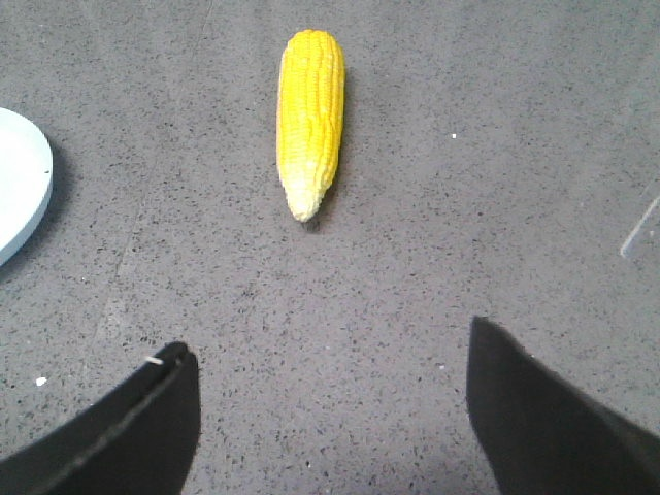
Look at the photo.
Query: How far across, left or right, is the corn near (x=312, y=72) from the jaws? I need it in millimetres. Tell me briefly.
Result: That's 15 mm to the left.
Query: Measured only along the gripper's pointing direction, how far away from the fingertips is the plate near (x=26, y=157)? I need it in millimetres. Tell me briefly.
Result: It's 268 mm.
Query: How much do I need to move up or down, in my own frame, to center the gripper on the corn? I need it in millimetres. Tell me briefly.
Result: I'd say 52 mm up.
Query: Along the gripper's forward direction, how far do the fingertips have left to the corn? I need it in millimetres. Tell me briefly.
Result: 296 mm in the pointing direction.
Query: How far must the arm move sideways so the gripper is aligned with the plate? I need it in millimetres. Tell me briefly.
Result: It's 223 mm to the left.
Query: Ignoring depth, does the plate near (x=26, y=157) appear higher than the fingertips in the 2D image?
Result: Yes.
